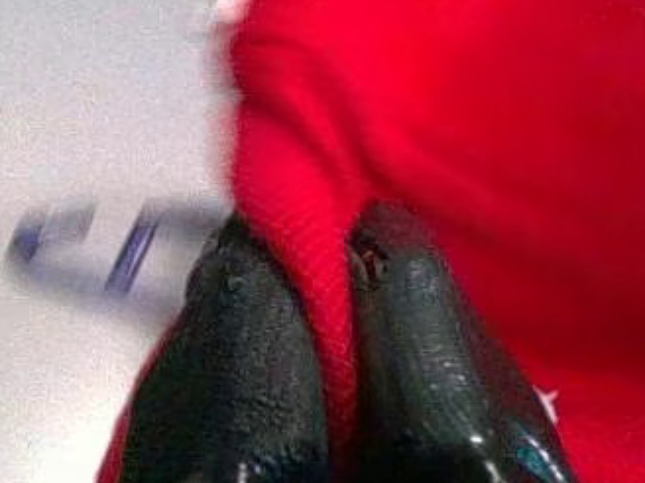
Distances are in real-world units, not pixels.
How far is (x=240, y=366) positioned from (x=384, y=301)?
15 mm

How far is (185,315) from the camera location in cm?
6.6

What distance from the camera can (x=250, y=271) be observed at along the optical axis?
2.59 inches

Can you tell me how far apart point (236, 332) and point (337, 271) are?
0.037 ft

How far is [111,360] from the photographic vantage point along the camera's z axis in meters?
0.22

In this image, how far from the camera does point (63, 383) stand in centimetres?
20.6

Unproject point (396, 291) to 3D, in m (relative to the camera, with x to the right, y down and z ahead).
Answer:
(0.006, 0.004, 0.068)

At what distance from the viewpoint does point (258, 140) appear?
76 mm

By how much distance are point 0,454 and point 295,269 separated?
0.14 m

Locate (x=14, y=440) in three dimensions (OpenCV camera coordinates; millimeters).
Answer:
(-74, 48, 187)

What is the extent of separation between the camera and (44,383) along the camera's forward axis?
20.4cm

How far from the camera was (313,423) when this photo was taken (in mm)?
60

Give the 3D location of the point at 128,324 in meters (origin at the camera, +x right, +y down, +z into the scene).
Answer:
(-0.058, 0.024, 0.232)

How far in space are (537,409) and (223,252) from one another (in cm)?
2.9

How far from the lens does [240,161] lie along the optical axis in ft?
0.24

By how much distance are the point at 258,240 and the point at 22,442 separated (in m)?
0.14

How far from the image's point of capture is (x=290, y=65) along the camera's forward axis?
81mm
